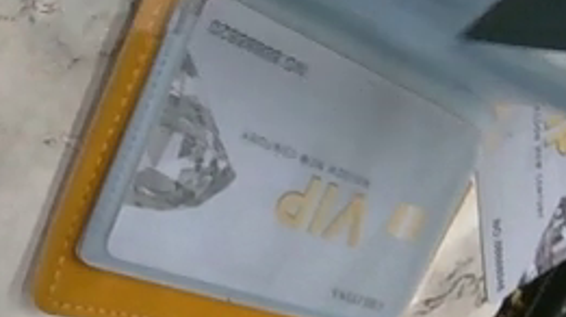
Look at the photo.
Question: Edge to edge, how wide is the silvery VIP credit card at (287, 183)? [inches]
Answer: 2.2 in.

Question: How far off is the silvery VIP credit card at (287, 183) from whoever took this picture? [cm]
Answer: 18.2 cm.

